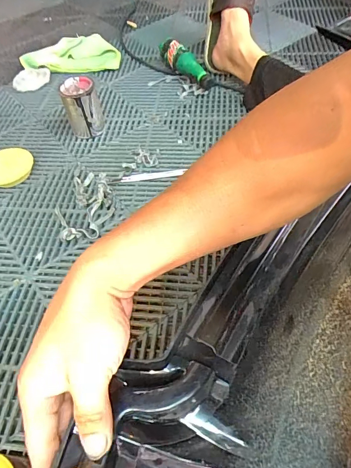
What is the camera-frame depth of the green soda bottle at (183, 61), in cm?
85.3
